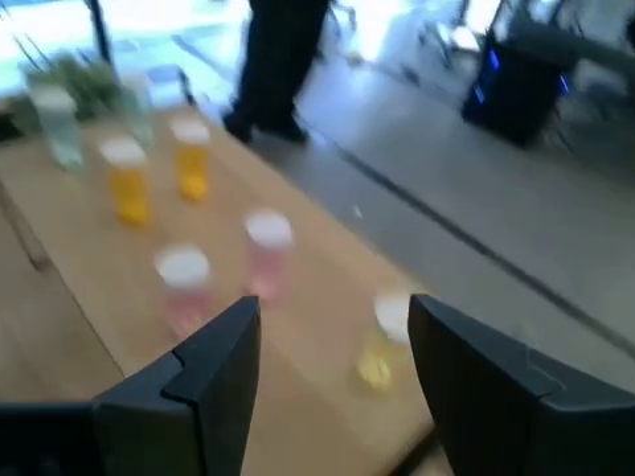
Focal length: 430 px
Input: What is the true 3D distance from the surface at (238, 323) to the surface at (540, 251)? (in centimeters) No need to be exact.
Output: 210 centimeters
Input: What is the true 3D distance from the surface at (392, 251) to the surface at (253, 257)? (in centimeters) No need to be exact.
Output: 158 centimeters
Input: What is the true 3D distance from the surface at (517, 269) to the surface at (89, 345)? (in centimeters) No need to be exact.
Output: 178 centimeters
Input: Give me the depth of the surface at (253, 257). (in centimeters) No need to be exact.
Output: 26 centimeters
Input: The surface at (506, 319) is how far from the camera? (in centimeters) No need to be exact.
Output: 162 centimeters
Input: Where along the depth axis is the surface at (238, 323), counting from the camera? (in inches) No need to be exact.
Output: 3 inches
